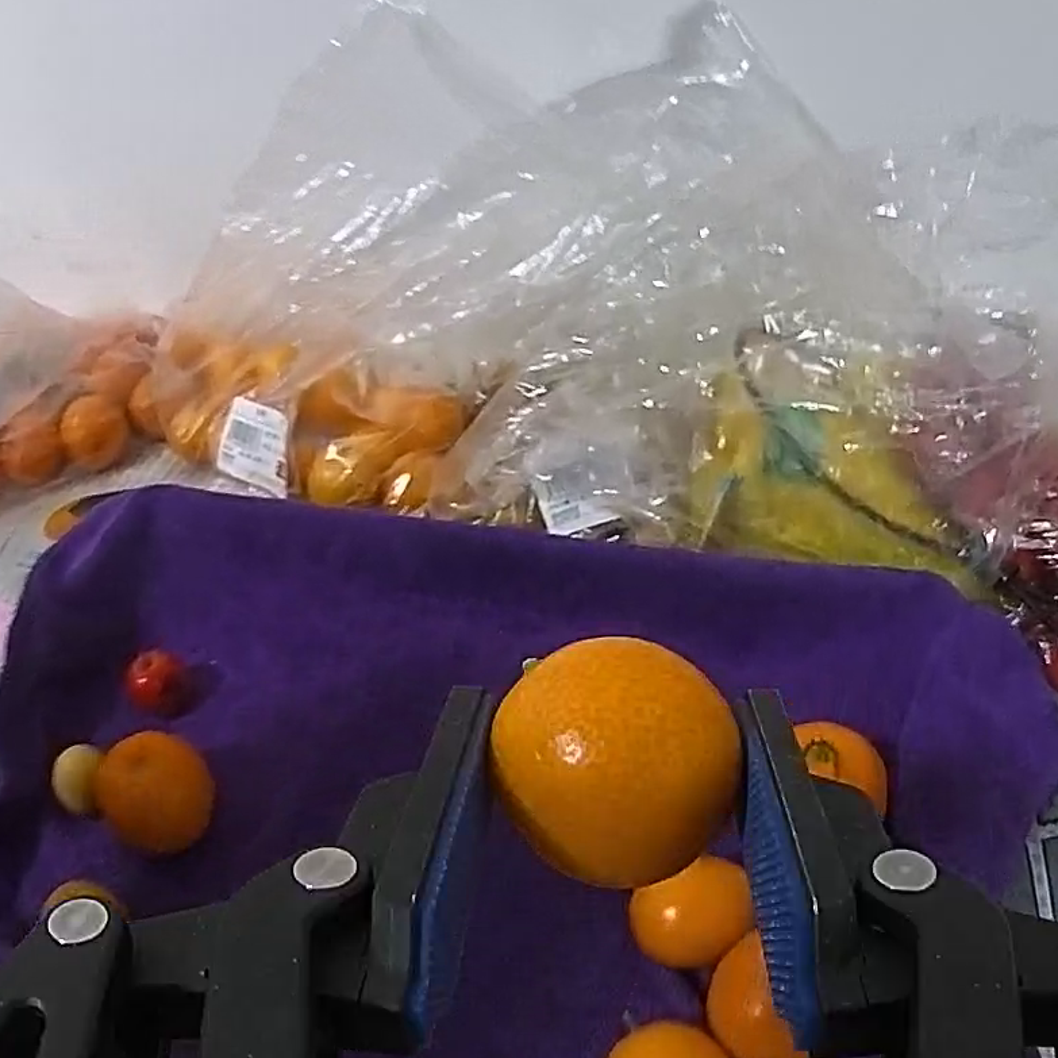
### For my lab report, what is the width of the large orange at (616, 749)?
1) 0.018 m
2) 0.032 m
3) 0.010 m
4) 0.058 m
2

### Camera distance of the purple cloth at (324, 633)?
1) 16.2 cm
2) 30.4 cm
2

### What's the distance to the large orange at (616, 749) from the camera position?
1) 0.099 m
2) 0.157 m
1

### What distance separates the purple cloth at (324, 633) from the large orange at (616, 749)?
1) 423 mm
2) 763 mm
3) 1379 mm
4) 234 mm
4

